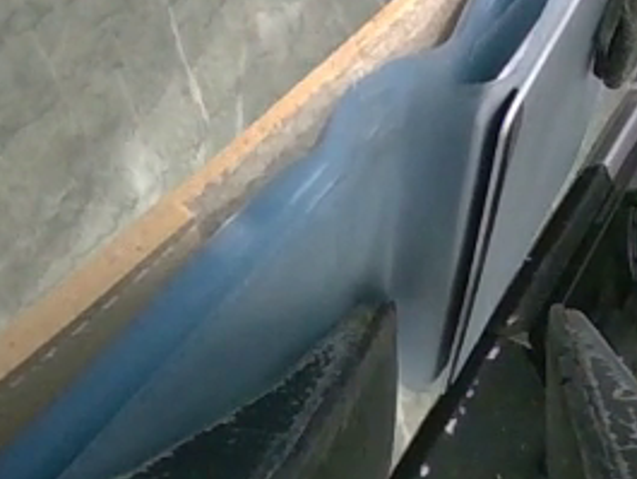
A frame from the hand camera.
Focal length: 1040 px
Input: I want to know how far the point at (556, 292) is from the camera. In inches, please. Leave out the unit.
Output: 15.8
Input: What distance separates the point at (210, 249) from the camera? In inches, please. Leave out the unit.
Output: 3.9
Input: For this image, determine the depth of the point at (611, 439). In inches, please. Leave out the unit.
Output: 3.6
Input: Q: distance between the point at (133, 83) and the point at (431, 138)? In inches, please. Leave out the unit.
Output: 6.9
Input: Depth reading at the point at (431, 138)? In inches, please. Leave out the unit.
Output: 4.2
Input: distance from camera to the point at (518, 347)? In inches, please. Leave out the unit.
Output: 15.0
